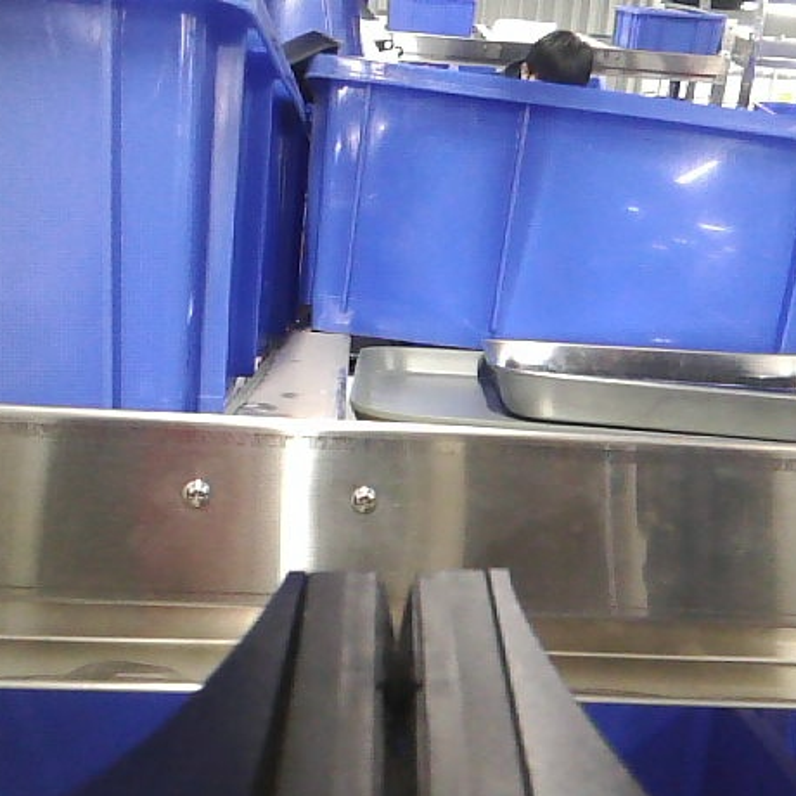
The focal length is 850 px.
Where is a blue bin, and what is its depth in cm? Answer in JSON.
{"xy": [589, 215], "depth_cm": 55.1}
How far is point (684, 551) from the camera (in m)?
0.31
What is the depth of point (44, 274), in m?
0.30
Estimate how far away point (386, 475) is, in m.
0.30
